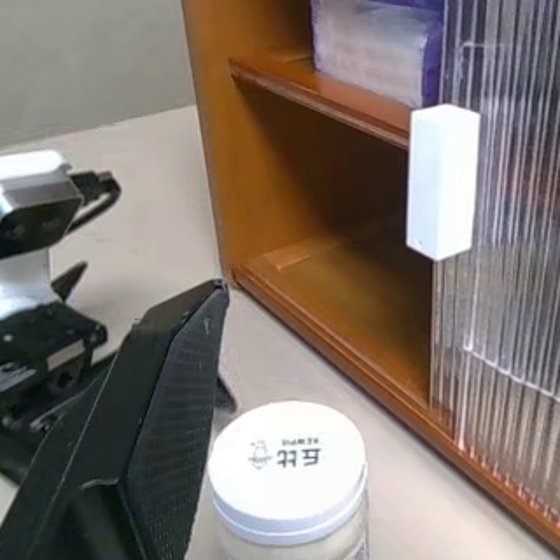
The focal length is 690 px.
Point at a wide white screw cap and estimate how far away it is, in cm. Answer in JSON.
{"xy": [289, 506], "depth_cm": 19.4}
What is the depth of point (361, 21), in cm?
30.2
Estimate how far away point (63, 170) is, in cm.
30.8
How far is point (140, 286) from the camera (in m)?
0.44
